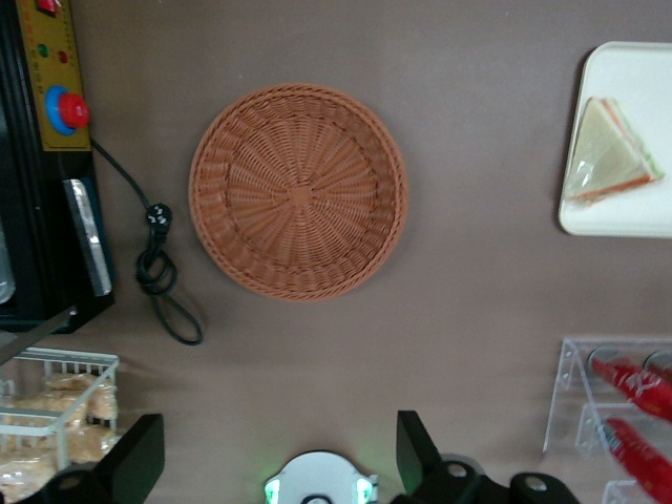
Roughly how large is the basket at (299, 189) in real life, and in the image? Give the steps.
Real size ~ 29.5 cm
Edges: (189, 192), (406, 192)
Size in the image = 406 - 189 = 217 px
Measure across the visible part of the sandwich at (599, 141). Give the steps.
Real size ~ 14.0 cm
Edges: (587, 102), (616, 192)
Size in the image = sqrt((616 - 587)**2 + (192 - 102)**2) = 95 px
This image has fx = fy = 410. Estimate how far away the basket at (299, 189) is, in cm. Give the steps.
Depth = focal length * real size / size in the image = 410 * 29.5 / 217 = 55.7 cm
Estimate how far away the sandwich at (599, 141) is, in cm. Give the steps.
Depth = focal length * real size / size in the image = 410 * 14.0 / 95 = 60.4 cm
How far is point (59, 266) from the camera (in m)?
0.501
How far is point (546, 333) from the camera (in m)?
0.661
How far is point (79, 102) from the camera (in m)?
0.514
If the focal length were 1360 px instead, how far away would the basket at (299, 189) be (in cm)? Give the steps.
Depth = focal length * real size / size in the image = 1360 * 29.5 / 217 = 184.9 cm
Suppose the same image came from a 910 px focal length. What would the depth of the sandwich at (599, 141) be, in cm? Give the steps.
Depth = focal length * real size / size in the image = 910 * 14.0 / 95 = 134.1 cm
